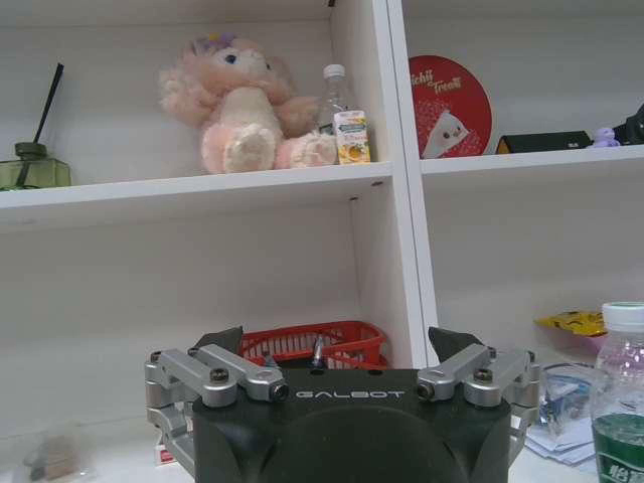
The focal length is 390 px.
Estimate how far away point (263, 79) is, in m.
0.59
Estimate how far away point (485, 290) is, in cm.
75.1
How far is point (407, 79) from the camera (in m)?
0.49
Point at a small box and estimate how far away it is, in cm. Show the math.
Position in the image: (349, 123)
Edges: (336, 139), (366, 136)
Span in pixels = √((366 - 336)² + (139 - 136)²) = 30 px
Actual span ≈ 4.0 cm
Depth = focal length · actual span / span in pixels = 390 · 4.0 / 30 = 52.0 cm
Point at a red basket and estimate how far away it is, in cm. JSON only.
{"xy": [298, 341], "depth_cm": 68.3}
